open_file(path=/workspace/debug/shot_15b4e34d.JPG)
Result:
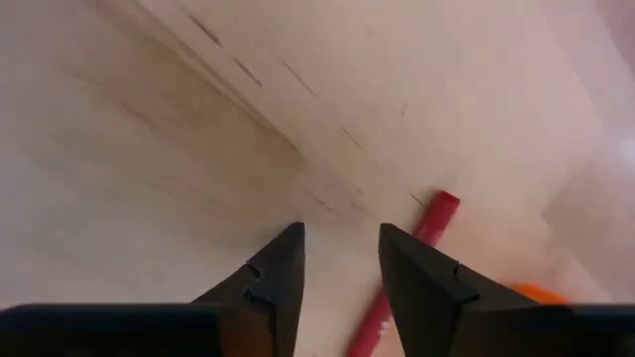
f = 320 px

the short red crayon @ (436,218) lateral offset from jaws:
1.4 inches to the right
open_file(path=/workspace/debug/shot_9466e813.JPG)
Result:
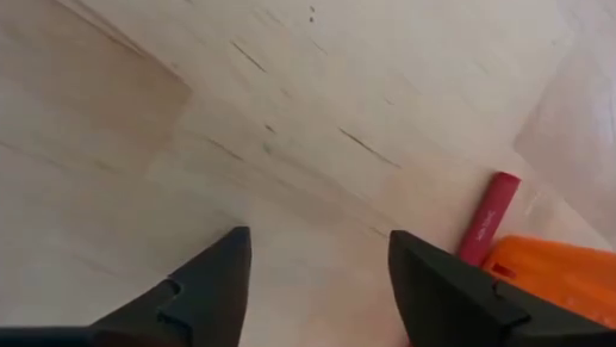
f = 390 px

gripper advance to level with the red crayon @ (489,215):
1.0 inches
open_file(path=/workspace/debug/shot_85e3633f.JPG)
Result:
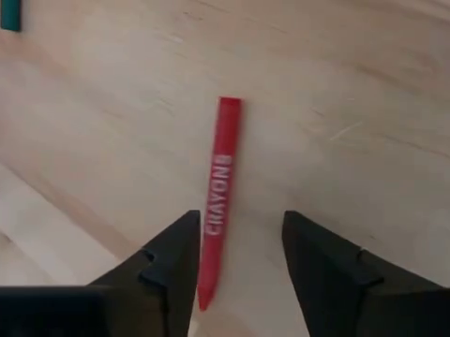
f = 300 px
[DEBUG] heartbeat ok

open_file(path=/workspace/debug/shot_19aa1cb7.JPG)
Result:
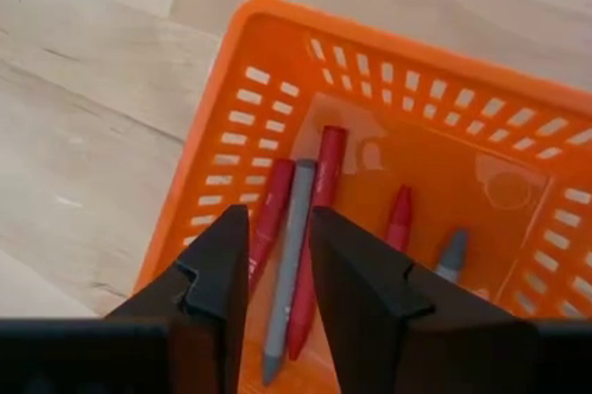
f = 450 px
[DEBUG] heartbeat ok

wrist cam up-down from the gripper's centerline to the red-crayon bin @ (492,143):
0.2 inches up
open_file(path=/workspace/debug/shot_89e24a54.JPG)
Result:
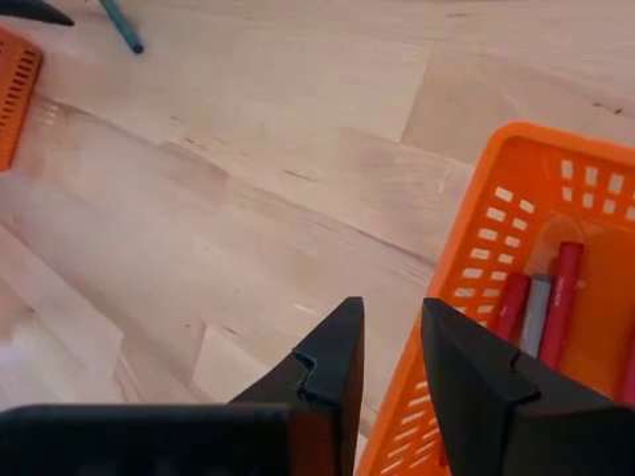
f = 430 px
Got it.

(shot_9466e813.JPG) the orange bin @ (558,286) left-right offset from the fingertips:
2.9 inches to the right
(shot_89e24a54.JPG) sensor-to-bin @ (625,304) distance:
6.1 inches
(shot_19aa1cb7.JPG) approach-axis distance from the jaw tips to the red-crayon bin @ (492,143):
1.6 inches
